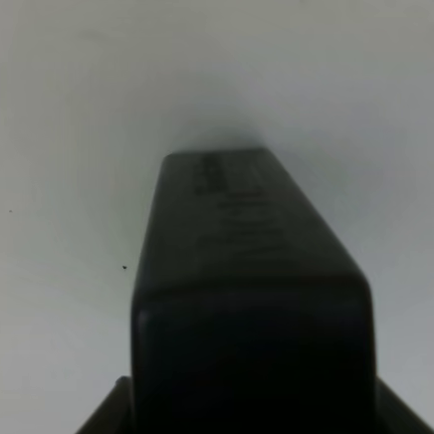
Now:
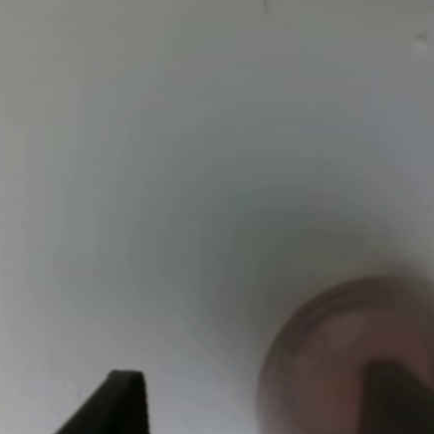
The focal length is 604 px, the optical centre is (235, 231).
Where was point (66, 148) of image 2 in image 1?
out of view
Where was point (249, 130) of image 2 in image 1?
out of view
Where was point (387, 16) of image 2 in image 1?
out of view
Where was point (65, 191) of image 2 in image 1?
out of view
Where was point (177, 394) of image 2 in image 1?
out of view
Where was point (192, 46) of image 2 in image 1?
out of view
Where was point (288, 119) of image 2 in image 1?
out of view
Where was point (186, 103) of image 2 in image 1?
out of view
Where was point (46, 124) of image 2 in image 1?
out of view
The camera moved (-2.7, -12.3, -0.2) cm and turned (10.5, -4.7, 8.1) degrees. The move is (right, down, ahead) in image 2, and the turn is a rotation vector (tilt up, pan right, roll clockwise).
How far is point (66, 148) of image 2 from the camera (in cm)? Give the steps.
In image 1: out of view, so can't triangulate
Depth ≈ 14.2 cm
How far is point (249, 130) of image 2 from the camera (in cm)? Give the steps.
In image 1: out of view, so can't triangulate
Depth ≈ 14.7 cm
